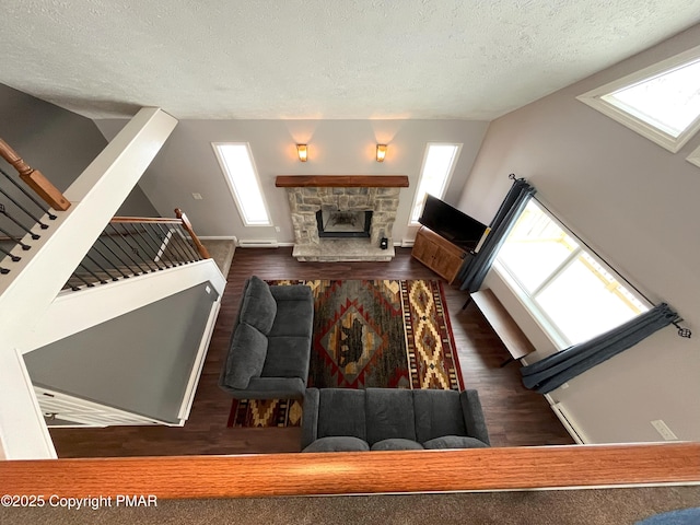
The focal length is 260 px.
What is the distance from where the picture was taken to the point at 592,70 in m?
2.11

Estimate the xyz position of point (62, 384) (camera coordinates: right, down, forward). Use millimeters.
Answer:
(-1852, 787, 1704)

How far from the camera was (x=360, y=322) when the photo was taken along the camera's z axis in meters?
3.85

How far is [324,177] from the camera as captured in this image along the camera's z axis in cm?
400

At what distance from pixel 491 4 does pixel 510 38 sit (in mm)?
400

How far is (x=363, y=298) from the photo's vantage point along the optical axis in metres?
4.12

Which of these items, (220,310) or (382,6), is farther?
(220,310)

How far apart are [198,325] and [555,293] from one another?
14.2ft

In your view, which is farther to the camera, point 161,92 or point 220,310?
point 220,310

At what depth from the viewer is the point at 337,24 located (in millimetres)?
1589

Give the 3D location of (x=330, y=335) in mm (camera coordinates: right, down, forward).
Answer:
(-269, 1021, 3707)

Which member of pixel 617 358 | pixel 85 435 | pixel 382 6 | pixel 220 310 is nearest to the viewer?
pixel 382 6

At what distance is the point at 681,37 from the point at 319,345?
13.2 ft

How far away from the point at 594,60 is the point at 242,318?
386cm

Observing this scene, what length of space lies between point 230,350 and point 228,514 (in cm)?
233

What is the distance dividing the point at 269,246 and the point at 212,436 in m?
2.99

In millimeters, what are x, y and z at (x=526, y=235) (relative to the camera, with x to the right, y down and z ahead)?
(2283, -346, 3414)

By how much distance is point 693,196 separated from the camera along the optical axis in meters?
1.71

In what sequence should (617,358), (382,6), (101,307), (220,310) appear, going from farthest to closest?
1. (220,310)
2. (617,358)
3. (101,307)
4. (382,6)

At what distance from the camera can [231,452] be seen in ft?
9.55

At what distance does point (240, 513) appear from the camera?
2.05 feet

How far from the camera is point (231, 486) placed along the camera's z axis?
0.58 metres
